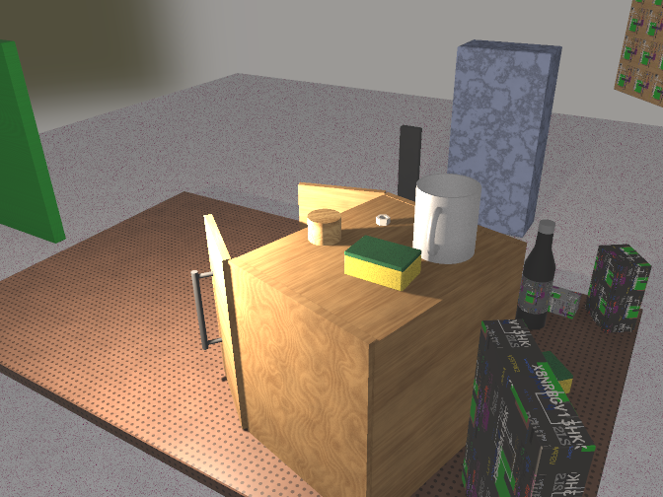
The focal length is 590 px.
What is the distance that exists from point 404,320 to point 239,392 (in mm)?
373

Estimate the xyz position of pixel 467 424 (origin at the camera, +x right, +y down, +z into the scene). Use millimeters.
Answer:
(212, 276, 927)

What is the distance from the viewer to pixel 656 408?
2.058 m

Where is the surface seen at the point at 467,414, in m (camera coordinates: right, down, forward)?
(0.209, 0.257, 0.914)

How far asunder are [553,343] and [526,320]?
0.069 meters

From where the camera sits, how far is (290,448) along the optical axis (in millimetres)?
891

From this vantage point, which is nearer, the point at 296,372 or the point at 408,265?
the point at 408,265

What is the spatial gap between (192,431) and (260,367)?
0.711ft

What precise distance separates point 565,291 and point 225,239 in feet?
2.828

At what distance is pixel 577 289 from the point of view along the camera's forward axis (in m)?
2.736

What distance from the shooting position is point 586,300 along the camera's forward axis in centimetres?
127.2

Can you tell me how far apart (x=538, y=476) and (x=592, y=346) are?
657 millimetres

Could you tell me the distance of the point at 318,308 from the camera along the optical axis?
72.2 centimetres

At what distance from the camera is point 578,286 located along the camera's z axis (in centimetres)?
275.8

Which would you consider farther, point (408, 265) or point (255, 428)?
point (255, 428)

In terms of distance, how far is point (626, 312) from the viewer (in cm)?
118.1

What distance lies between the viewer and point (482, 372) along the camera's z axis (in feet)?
2.489

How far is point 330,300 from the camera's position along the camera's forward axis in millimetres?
738

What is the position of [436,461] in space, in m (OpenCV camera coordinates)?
(0.158, 0.322, 0.893)

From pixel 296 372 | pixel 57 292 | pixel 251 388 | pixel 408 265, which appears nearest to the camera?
pixel 408 265

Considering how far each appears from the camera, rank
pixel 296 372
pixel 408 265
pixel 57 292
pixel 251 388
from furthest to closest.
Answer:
pixel 57 292 > pixel 251 388 > pixel 296 372 > pixel 408 265

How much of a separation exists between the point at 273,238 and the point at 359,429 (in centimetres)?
92.0
